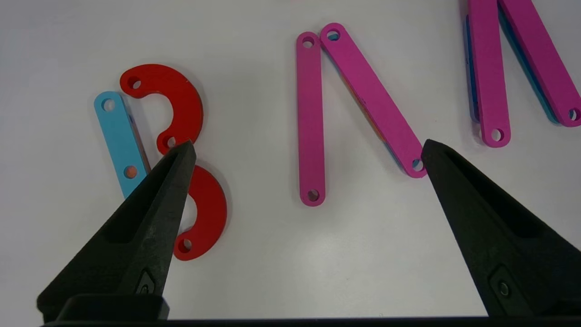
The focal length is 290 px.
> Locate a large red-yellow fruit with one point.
I'd need a view that shows the large red-yellow fruit, and this one doesn't.
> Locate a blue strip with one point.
(119, 141)
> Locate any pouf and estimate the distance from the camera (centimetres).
I can't tell, because I don't see any pouf.
